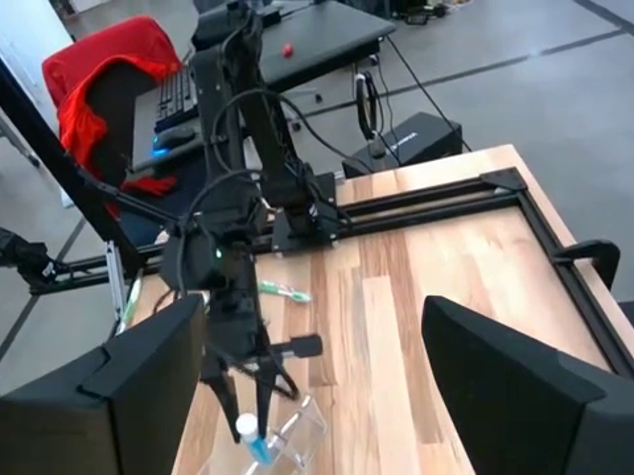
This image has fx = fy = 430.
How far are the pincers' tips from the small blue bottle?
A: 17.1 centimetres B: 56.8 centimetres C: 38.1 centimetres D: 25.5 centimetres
C
